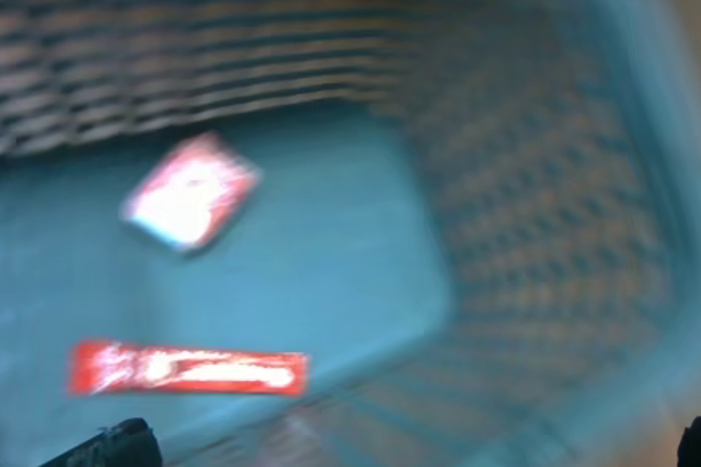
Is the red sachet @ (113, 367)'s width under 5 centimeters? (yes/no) yes
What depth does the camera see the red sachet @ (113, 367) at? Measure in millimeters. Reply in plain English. The range from the camera to the red sachet @ (113, 367) is 356 millimeters.
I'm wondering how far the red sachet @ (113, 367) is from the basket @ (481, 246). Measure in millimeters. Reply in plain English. The basket @ (481, 246) and the red sachet @ (113, 367) are 284 millimeters apart.
